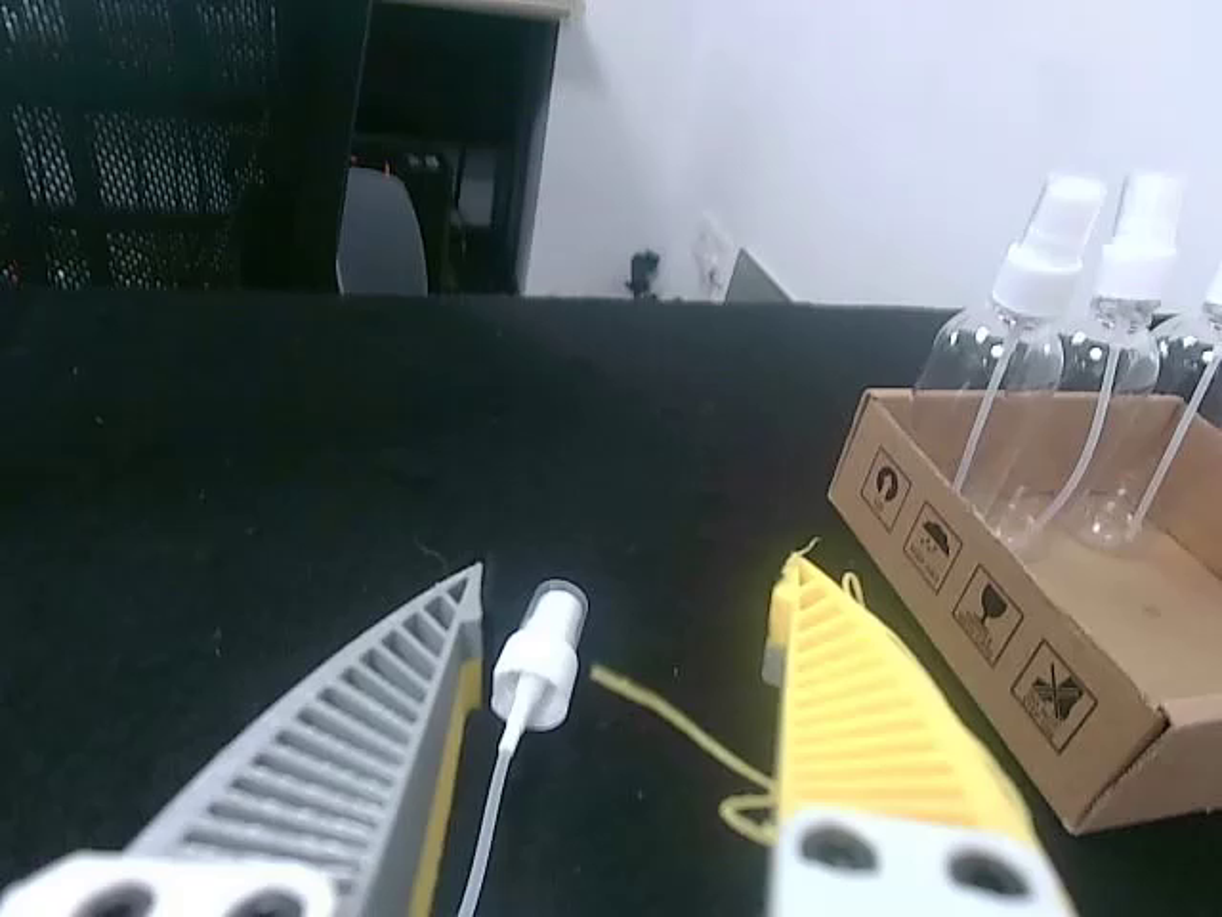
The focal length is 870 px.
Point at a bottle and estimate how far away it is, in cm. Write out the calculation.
Position in the image: (999, 348)
Edges: (961, 311), (1062, 360)
Span in the image = √((1062 − 961)² + (360 − 311)²) = 112 px
Real span ≈ 4.0 cm
Depth = focal length × real span ÷ span in the image = 870 × 4.0 ÷ 112 = 31.1 cm
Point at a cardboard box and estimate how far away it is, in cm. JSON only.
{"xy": [1083, 648], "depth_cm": 23.6}
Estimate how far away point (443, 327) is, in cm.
43.9
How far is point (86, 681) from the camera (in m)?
0.244
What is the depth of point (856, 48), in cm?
124.8
